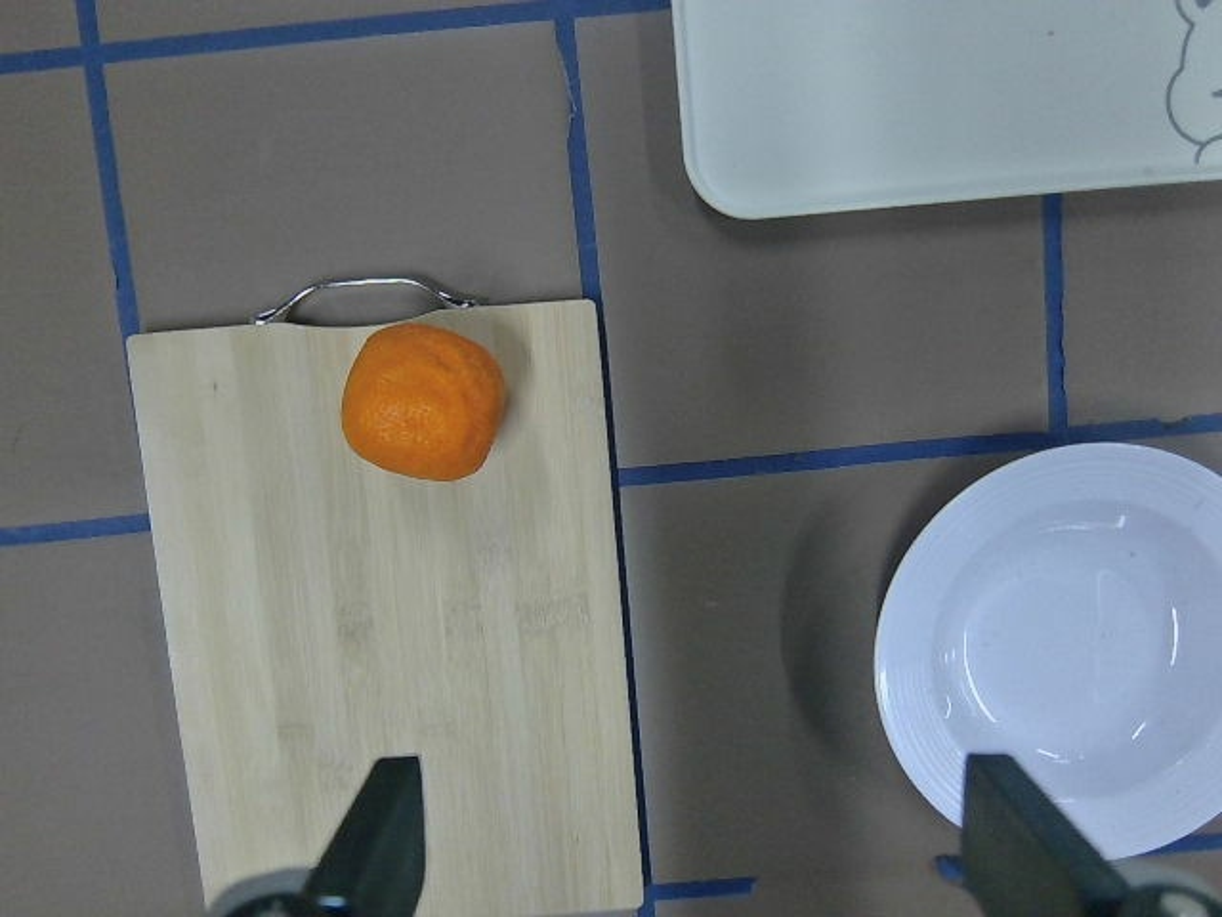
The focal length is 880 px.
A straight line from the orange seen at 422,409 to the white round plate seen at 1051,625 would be 350 millimeters long.
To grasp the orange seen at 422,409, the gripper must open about 70 millimeters.
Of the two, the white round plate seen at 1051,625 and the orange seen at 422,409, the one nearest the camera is the orange.
